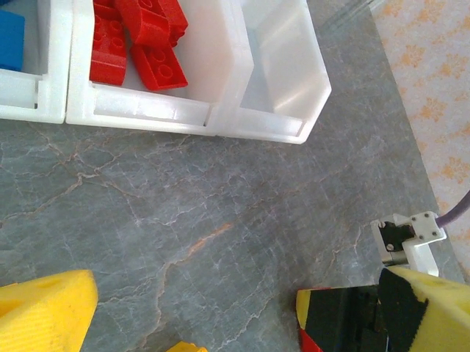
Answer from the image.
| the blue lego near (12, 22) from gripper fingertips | 210 millimeters. |
